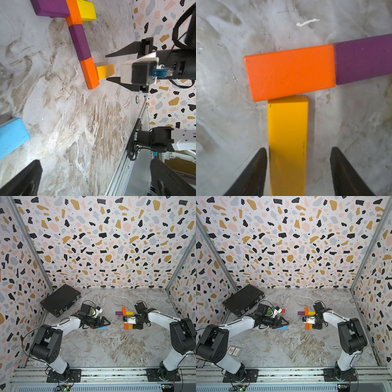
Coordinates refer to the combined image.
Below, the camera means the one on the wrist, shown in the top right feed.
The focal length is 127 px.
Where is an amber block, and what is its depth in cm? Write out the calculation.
Position in the image: (287, 136)
Opposite edges: (269, 145), (306, 145)
Apparent span = 306 - 269 = 37 px
Physical span ≈ 2.9 cm
Depth = focal length * physical span / apparent span = 127 * 2.9 / 37 = 10.0 cm
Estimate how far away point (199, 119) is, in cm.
9.6
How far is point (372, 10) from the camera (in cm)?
10.2
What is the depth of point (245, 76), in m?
0.095
